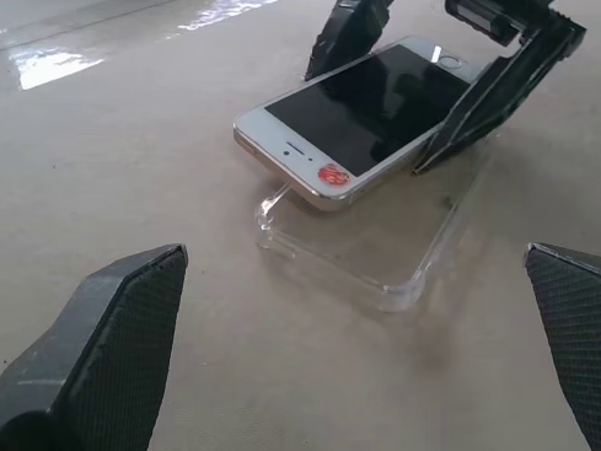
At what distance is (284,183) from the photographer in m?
0.19

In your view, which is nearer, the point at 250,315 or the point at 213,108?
the point at 250,315

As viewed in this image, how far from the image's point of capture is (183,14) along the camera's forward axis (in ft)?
0.89

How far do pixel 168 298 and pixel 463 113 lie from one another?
0.14m

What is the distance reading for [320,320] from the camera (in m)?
0.14

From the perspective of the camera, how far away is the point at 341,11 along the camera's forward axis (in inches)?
8.23

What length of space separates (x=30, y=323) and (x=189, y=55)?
0.519 ft

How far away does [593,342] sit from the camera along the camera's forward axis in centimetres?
7.7

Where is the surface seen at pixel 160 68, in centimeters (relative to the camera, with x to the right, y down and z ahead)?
(-6.7, -7.6, 23.5)

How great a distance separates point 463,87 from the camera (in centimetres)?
20.7

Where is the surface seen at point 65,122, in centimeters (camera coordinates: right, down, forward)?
(-9.7, -4.3, 20.2)

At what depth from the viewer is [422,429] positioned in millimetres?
121

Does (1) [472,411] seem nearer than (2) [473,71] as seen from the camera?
Yes

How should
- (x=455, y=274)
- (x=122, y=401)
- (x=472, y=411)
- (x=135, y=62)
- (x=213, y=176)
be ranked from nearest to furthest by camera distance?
(x=122, y=401) < (x=472, y=411) < (x=455, y=274) < (x=213, y=176) < (x=135, y=62)

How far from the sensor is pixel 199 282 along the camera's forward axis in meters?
0.15

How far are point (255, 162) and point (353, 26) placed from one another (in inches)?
2.97

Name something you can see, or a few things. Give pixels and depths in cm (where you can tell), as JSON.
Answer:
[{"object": "white smartphone", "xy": [358, 112], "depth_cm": 19.1}, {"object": "clear plastic phone case", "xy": [392, 246]}]

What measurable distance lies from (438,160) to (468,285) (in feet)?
0.19
